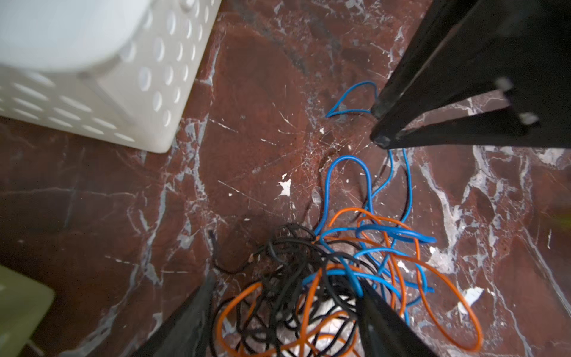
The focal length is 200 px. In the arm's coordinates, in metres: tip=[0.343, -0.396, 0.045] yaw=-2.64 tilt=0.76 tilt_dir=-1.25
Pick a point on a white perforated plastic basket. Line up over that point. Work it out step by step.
White perforated plastic basket: pixel (124, 92)
Going straight down, the gripper lands at: (276, 284)
Gap right in the picture ≈ -0.063 m
Gap up in the picture ≈ 0.070 m
Picture right, in the arm's axes = (cos(yaw), sin(yaw)) = (cos(-2.64), sin(-2.64)) = (-0.877, -0.481)
Picture up, in the arm's axes = (-sin(yaw), cos(yaw)) = (0.481, -0.877)
Move = gap right * picture right + gap up * picture up = -0.063 * (-0.877, -0.481) + 0.070 * (0.481, -0.877) = (0.089, -0.031) m
Target = tip + move = (0.343, -0.396) + (0.089, -0.031) = (0.432, -0.427) m
Length of the move = sqrt(0.089^2 + (-0.031)^2) = 0.094 m
Already lined up (within 0.02 m)? 0.094 >= 0.02, so no
